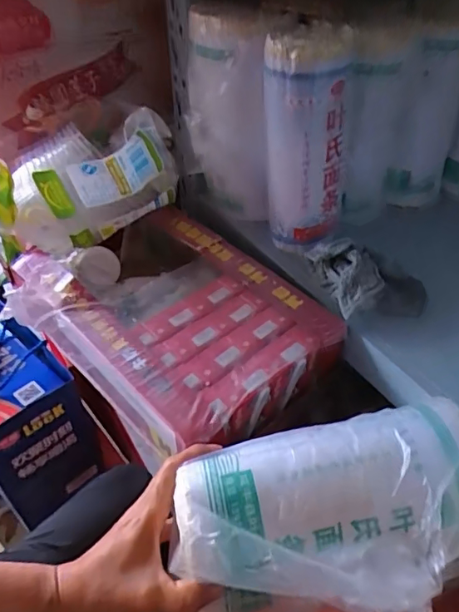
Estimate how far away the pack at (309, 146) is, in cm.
56.2
